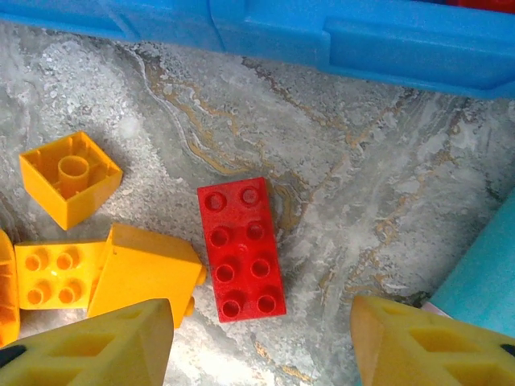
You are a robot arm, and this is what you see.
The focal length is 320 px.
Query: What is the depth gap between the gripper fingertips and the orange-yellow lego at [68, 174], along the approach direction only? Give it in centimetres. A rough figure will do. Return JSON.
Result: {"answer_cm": 7}
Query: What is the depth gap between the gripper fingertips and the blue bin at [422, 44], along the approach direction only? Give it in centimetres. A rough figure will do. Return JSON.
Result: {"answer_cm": 4}
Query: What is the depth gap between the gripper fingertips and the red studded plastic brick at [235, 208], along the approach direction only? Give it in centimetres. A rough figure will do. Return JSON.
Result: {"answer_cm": 5}
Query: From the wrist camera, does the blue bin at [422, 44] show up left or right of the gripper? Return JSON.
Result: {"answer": "right"}
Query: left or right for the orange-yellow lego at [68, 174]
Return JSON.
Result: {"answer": "left"}
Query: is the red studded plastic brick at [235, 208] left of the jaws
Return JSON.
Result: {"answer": true}
